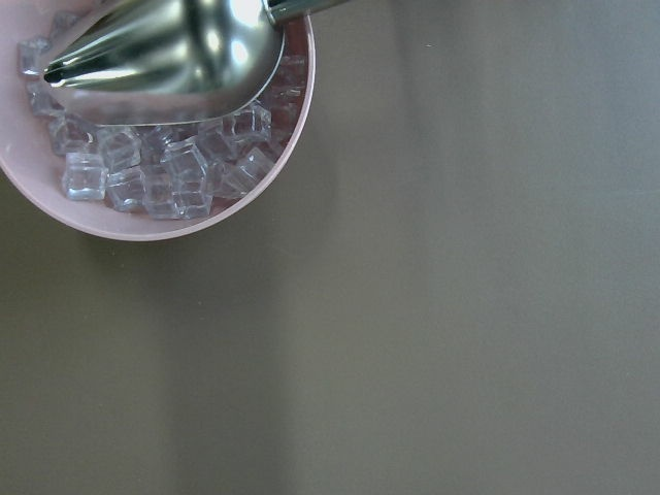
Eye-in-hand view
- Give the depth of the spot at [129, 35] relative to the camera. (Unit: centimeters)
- Around 26.3 centimeters.
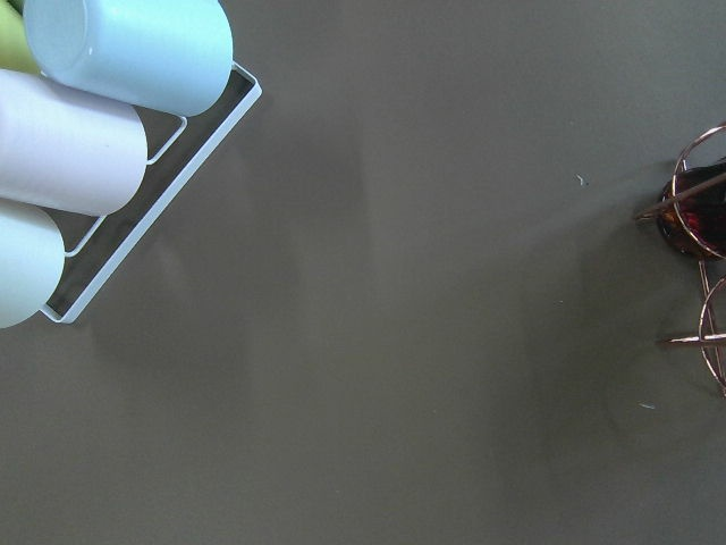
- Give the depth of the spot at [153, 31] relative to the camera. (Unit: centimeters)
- Around 25.9 centimeters.
